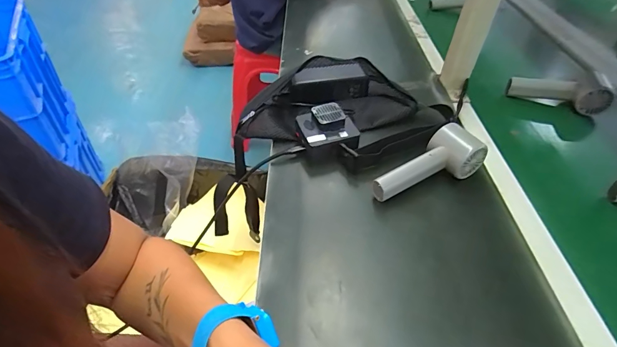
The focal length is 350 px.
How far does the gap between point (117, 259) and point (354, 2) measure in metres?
0.936

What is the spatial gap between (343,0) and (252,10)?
36.8cm

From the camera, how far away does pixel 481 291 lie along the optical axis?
1.158 feet

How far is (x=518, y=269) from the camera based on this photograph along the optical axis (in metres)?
0.366

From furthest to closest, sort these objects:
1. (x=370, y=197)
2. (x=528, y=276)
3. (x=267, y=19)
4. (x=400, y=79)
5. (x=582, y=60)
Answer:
1. (x=267, y=19)
2. (x=582, y=60)
3. (x=400, y=79)
4. (x=370, y=197)
5. (x=528, y=276)

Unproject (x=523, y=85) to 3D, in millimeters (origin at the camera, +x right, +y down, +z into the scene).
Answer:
(378, -155, 621)

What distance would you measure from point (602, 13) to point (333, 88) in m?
1.140

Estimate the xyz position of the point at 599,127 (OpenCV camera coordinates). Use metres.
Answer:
(0.504, -0.080, 0.608)

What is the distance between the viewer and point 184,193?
0.864 m

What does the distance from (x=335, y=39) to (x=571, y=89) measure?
1.595ft

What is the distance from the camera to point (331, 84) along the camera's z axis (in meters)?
0.586

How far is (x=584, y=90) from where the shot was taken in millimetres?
601

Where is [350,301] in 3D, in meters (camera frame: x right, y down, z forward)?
(0.043, 0.133, 0.356)

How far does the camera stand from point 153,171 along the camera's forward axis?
0.852 metres

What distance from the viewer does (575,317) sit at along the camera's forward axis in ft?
1.073

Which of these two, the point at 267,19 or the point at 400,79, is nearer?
the point at 400,79

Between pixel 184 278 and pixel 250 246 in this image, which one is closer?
pixel 184 278

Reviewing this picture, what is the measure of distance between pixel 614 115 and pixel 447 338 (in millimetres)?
534

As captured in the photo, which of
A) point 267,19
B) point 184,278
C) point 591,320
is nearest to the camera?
point 184,278

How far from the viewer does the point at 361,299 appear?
35.6 cm

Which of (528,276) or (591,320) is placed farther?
(528,276)

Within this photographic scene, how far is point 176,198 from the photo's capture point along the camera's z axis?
0.841 meters

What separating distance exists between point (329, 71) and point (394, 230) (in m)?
0.310
